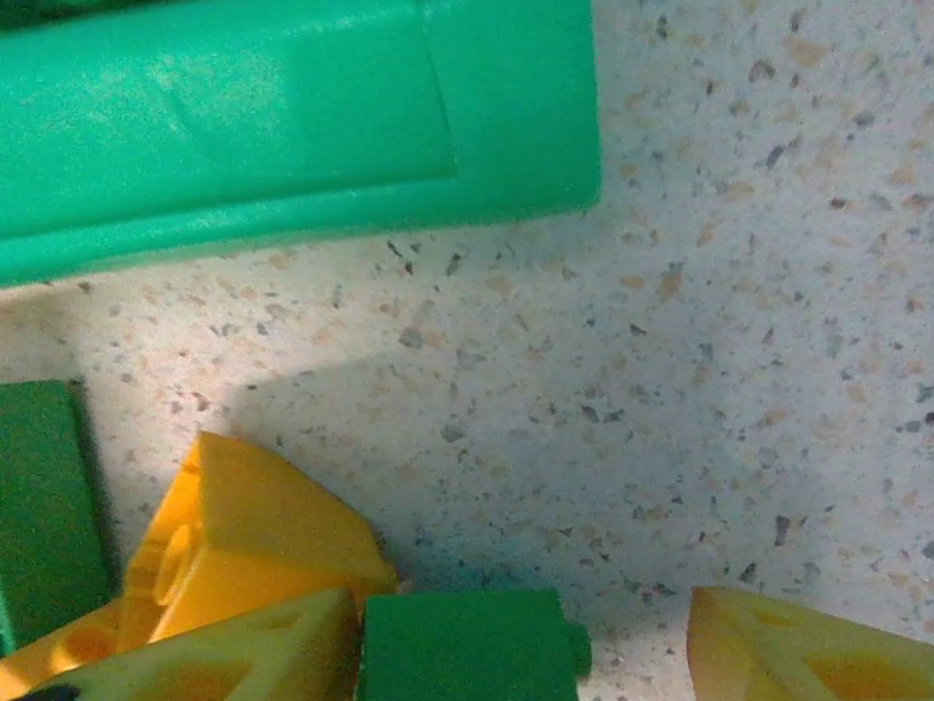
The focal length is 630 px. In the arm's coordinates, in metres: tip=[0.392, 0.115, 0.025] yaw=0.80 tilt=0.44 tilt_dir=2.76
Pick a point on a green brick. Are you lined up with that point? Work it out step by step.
Green brick: pixel (471, 677)
Spot straight below the gripper: (522, 620)
Gap right in the picture ≈ -0.005 m
Gap up in the picture ≈ -0.002 m
Picture right, in the arm's axes = (cos(yaw), sin(yaw)) = (cos(0.80), sin(0.80)) = (0.697, 0.717)
Picture up, in the arm's axes = (-sin(yaw), cos(yaw)) = (-0.717, 0.697)
Move = gap right × picture right + gap up × picture up = -0.005 × (0.697, 0.717) + (-0.002) × (-0.717, 0.697) = (-0.002, -0.005) m
Goal = tip + move = (0.392, 0.115) + (-0.002, -0.005) = (0.390, 0.110) m
Distance to move = √((-0.002)² + (-0.005)²) = 0.005 m
Lined up (within 0.02 m)? 0.005 < 0.02, so yes
